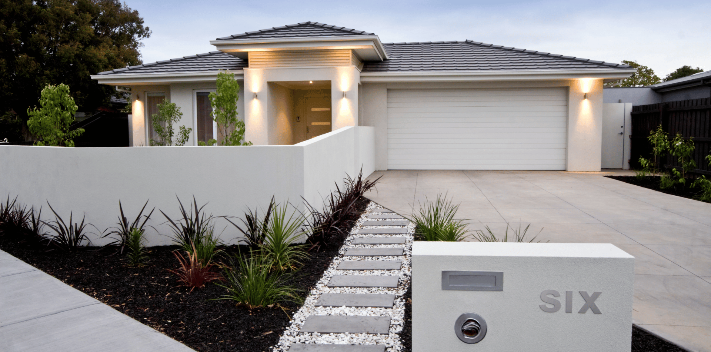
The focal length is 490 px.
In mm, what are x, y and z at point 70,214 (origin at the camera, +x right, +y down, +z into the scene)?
(-3589, 487, 6102)

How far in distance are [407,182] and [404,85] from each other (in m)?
3.66

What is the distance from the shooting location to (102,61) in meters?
24.5

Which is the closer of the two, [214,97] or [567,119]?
[214,97]

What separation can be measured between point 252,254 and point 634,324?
3.57m

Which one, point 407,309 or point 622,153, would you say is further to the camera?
point 622,153

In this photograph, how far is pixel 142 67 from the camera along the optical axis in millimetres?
14336

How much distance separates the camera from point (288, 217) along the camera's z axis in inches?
223

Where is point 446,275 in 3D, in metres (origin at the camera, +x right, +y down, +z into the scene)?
(0.49, 0.54, 2.62)

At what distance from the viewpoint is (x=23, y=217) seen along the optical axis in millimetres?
6531

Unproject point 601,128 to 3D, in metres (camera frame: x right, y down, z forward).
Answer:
(6.61, -1.27, 13.05)

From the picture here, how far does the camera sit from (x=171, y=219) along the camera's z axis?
18.6 feet

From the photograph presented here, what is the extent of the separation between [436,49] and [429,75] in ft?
9.51

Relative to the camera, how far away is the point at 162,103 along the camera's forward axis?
1458 centimetres

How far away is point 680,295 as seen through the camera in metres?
4.02

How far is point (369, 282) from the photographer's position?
4469mm

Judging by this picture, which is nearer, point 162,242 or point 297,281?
point 297,281

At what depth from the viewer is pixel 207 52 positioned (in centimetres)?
1625

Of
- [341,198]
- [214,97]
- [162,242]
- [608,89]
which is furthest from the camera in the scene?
[608,89]

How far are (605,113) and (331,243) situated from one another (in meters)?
11.3

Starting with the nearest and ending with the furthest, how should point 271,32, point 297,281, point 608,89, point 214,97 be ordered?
point 297,281
point 214,97
point 271,32
point 608,89

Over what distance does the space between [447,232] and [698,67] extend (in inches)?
1597

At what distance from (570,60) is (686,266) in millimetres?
9699
